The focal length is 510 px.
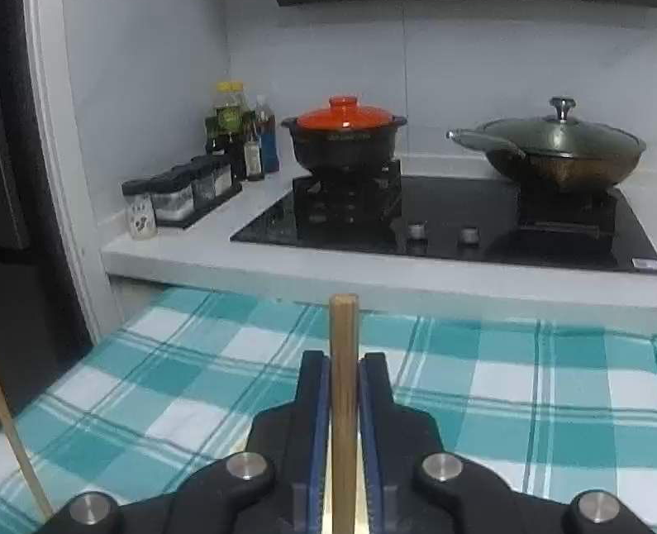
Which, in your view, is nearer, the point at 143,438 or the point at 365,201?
the point at 143,438

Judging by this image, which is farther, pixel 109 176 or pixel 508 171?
pixel 109 176

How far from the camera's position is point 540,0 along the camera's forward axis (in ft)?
3.133

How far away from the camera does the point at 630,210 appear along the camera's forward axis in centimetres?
89.0

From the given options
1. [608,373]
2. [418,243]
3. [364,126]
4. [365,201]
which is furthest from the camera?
[365,201]

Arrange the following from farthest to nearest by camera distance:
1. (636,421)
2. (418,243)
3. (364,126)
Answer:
(364,126), (418,243), (636,421)

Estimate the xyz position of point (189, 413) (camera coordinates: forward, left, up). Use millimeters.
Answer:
(585, 168, -180)

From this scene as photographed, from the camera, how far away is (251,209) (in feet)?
3.463

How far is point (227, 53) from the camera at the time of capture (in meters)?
1.252

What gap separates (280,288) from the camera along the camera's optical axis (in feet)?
2.622

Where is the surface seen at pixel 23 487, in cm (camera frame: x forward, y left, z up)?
(45.9, 34.2, -25.4)

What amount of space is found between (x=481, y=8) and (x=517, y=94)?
0.218 m

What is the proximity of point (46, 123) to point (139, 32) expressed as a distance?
308 mm

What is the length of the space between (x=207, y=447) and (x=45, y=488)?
7.75 inches

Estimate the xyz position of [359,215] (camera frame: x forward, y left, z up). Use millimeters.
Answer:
(952, -57, 97)

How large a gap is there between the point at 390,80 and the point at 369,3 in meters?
0.197

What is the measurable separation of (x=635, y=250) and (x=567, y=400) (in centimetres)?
35.1

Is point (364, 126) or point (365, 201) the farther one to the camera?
point (365, 201)

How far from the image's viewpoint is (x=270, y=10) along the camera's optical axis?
3.865 ft

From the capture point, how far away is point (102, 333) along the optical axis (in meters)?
0.938

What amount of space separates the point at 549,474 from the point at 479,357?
0.213 meters

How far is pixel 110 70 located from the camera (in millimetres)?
866

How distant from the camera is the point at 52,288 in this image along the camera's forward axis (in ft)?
3.026
